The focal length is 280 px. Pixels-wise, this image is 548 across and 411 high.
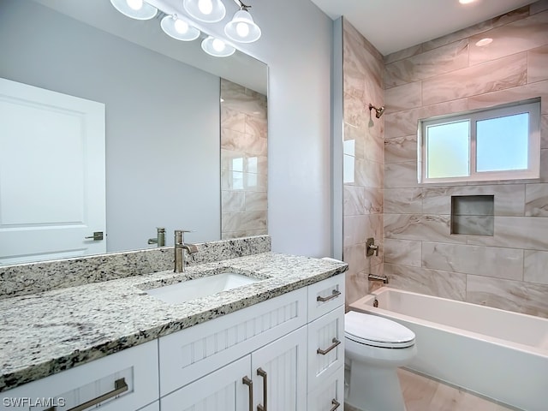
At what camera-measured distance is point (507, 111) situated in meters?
2.20

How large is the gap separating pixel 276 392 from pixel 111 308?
2.07 feet

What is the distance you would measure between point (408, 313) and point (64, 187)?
2.70 m

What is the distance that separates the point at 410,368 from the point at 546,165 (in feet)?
5.75

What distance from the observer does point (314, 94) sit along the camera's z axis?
2.01m

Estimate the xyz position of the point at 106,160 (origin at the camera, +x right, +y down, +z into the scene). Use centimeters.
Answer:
(-66, -18, 109)

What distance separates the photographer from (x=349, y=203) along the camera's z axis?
2219 mm

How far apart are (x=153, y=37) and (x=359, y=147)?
5.52 feet

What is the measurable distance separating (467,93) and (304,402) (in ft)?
8.36

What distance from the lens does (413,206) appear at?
2.56 m

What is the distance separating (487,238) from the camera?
2.22m

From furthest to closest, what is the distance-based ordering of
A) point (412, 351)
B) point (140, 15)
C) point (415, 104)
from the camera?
point (415, 104)
point (412, 351)
point (140, 15)

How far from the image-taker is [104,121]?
1.10 m

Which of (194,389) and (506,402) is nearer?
(194,389)

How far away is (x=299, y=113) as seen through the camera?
73.9 inches

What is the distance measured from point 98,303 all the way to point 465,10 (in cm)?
289

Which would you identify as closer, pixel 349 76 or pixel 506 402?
pixel 506 402

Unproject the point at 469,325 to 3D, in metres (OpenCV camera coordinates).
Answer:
(1.58, 0.97, 2.24)

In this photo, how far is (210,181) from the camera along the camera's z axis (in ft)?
4.77

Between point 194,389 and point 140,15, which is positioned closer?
point 194,389

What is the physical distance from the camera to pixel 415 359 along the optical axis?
2.02 metres

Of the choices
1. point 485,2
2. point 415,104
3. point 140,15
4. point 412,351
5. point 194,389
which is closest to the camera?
point 194,389

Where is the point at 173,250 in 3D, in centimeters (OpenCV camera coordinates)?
(-45, 20, 123)
